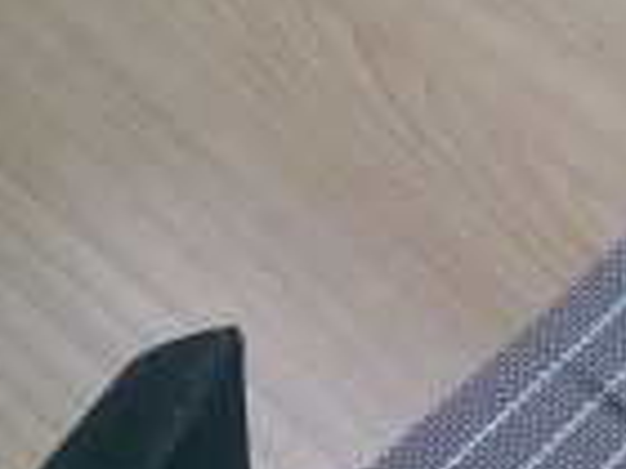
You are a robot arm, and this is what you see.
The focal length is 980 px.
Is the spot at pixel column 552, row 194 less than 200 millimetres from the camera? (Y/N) N
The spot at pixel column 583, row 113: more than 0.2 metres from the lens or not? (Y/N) Y
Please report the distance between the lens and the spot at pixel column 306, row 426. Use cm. Around 22.0 centimetres
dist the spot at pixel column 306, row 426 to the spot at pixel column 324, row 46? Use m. Around 0.122 metres
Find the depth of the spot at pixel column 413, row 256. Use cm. Around 24.7 centimetres
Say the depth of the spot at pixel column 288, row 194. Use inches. Around 10.3 inches
